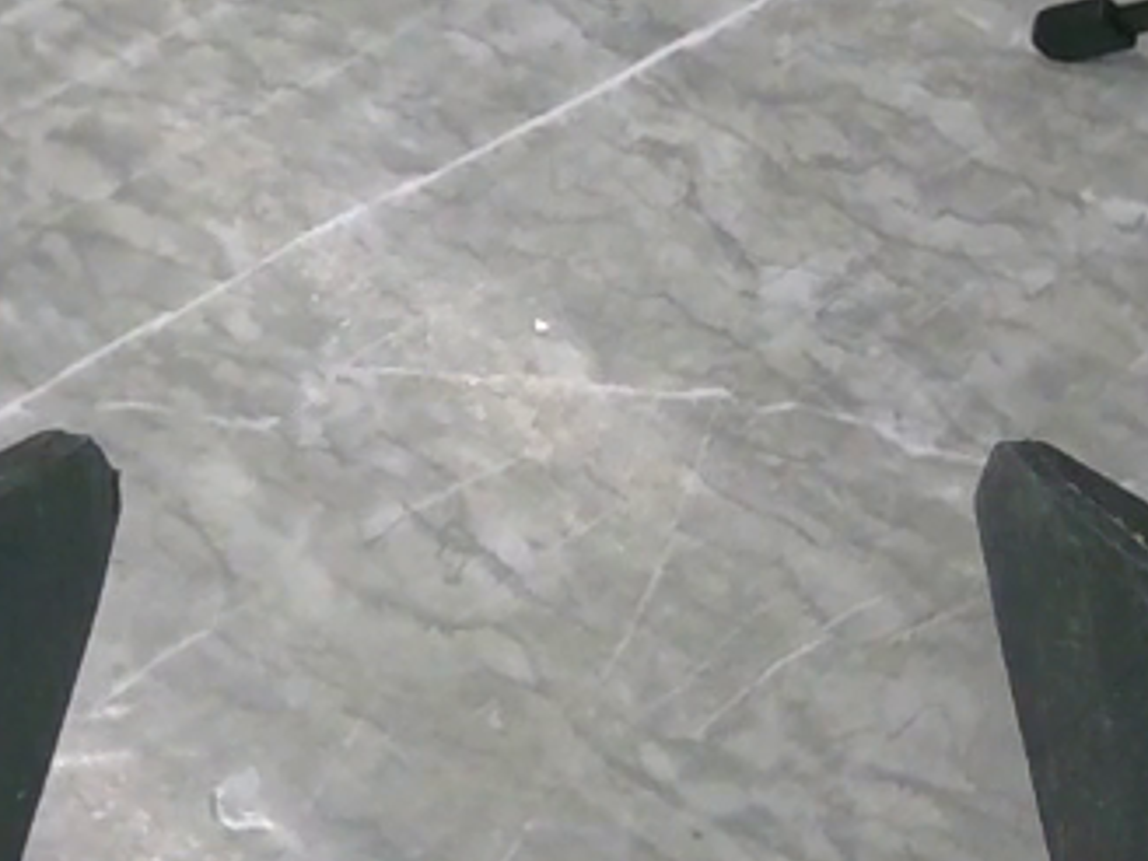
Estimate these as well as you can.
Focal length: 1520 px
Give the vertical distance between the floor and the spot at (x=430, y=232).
0.0 cm.
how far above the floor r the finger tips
18.9 cm.
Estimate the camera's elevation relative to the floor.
33.3 cm.
